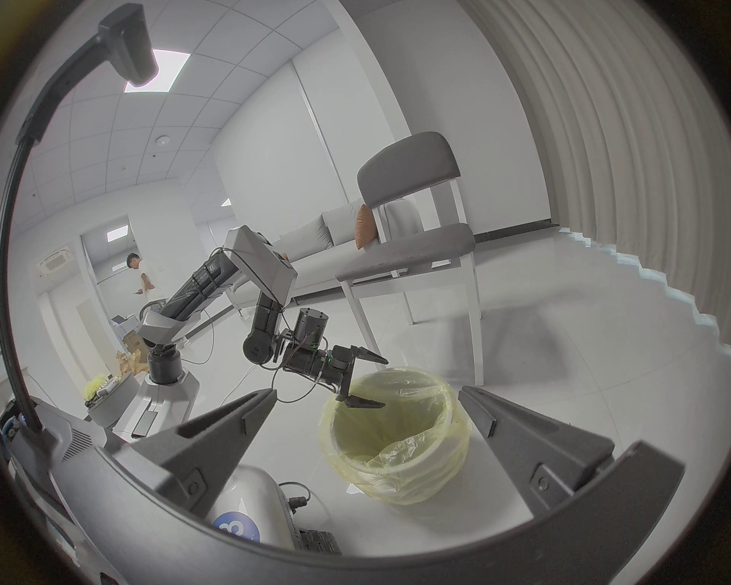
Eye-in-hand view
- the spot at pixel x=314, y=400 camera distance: 0.72 m
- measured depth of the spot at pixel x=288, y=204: 2.43 m
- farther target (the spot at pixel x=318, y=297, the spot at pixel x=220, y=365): the spot at pixel x=318, y=297
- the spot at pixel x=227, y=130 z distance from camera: 2.20 m
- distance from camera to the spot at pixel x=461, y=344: 0.71 m
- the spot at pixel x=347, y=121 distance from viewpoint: 1.71 m
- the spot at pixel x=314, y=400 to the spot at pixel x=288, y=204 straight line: 2.49 m
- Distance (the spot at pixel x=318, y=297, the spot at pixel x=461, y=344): 1.64 m
